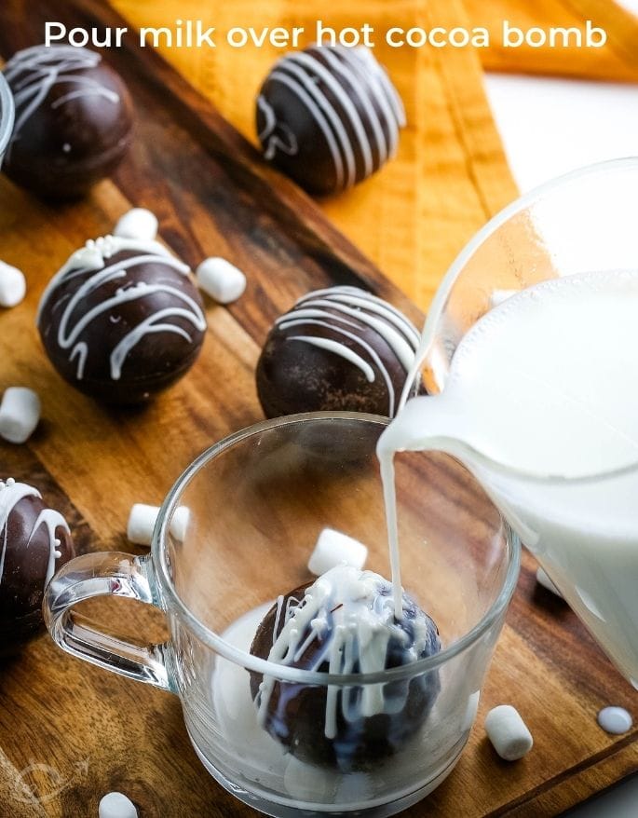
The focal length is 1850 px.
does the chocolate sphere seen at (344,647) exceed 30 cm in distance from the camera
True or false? true
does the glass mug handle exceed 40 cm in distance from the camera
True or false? true
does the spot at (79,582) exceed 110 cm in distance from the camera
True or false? false
